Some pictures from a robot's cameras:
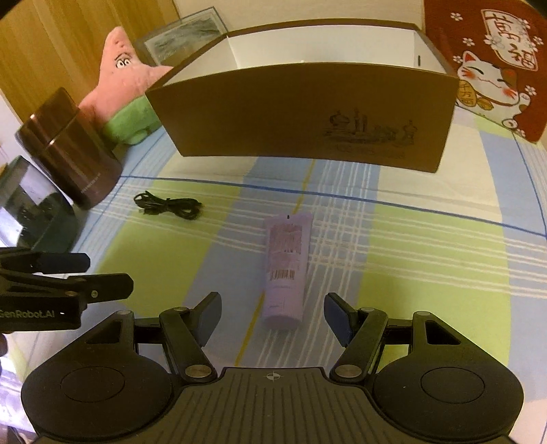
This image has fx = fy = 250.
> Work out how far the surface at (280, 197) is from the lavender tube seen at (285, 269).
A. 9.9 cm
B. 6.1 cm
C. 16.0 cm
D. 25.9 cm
A.
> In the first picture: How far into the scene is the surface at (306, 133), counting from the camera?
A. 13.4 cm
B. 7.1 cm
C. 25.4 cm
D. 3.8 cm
C.
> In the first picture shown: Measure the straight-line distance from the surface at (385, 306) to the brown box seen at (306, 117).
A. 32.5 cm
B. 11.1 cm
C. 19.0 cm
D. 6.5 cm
C.
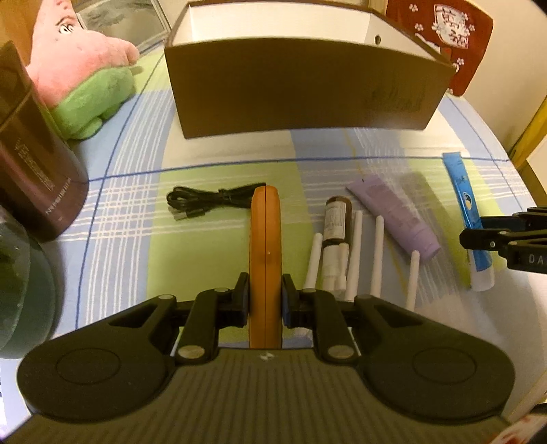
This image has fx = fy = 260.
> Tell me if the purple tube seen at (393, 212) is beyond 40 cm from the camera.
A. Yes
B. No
B.
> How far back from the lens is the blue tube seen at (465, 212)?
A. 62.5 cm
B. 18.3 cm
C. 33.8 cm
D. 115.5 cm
B.
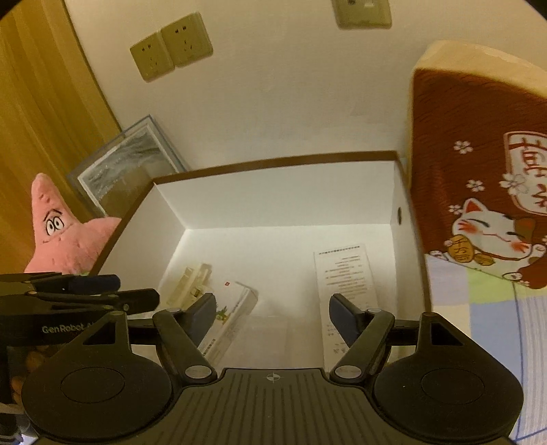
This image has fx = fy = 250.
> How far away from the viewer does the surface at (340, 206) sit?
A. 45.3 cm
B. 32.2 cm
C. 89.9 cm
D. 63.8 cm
B.
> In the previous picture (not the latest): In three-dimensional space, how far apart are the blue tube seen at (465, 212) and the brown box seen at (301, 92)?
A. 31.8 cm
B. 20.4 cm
B.
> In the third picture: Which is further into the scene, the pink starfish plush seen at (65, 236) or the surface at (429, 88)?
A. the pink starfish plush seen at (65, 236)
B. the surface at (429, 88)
A.
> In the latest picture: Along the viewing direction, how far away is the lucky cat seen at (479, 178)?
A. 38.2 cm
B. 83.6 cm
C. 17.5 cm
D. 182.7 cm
C.
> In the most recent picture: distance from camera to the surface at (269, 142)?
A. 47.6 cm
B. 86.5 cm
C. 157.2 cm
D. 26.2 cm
A.
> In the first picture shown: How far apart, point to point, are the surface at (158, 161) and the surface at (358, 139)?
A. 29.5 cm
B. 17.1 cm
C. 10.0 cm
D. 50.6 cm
A.
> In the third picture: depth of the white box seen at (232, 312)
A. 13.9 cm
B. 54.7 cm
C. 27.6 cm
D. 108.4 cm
C.
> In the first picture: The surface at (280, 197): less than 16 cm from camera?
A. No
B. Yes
A.
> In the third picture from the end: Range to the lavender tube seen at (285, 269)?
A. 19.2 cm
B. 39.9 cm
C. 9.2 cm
A.
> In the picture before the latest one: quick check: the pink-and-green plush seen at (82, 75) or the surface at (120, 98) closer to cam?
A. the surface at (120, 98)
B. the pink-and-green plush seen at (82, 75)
B.
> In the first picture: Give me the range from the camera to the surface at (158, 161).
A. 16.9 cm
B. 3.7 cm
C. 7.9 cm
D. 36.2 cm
D.
